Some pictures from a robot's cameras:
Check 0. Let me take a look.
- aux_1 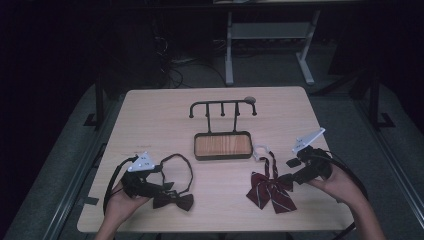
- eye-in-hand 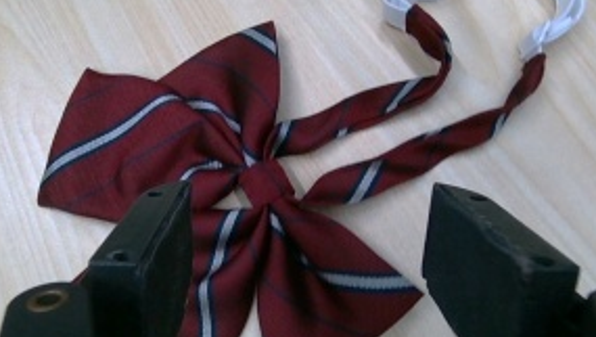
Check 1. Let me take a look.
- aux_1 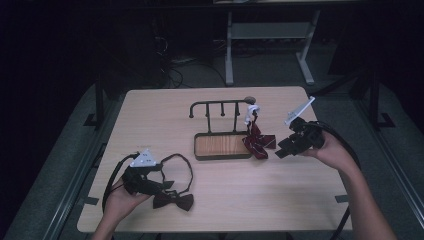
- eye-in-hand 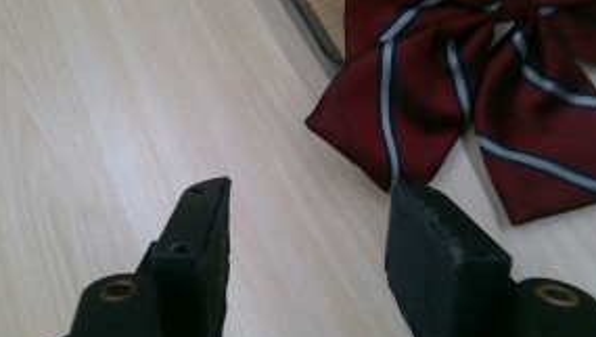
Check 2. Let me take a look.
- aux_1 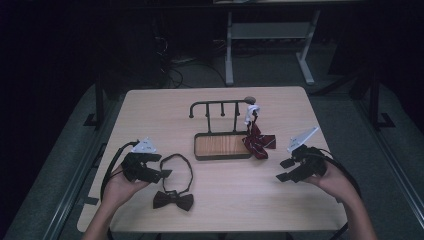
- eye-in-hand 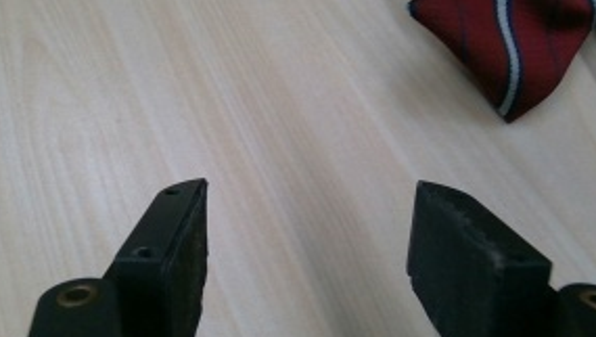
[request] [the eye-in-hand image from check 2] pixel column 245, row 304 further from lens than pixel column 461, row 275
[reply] yes
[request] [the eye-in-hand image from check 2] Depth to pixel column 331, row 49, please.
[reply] about 190mm
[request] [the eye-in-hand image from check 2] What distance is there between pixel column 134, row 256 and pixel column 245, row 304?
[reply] about 103mm
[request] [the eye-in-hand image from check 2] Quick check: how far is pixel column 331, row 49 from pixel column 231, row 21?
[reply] about 46mm
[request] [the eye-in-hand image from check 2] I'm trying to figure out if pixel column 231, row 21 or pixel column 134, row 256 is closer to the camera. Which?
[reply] pixel column 134, row 256
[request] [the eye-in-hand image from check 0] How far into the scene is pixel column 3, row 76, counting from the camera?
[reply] about 197mm
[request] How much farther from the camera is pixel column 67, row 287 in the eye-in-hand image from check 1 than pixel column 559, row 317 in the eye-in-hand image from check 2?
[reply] 155mm
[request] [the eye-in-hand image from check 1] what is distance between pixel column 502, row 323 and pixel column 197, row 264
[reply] about 48mm
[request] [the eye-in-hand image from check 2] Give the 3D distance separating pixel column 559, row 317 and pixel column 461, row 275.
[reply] about 17mm
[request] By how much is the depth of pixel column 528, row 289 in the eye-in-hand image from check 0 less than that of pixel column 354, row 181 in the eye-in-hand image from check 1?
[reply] 149mm
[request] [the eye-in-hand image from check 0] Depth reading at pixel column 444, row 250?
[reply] about 97mm
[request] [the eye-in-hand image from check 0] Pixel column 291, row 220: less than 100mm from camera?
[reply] no
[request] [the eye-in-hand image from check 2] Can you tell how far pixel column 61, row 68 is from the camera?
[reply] about 198mm
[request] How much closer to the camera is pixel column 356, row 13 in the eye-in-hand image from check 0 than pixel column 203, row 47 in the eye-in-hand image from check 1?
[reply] 49mm
